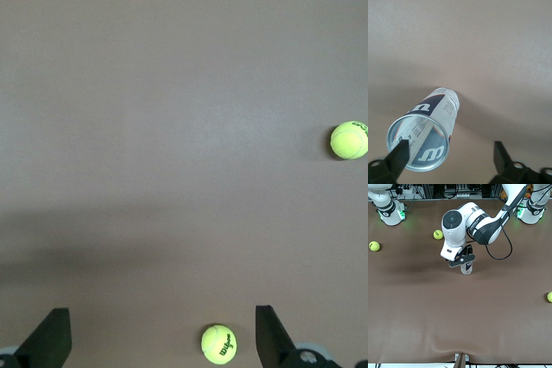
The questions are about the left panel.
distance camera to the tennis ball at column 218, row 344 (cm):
58.3
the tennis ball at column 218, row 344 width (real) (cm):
7.0
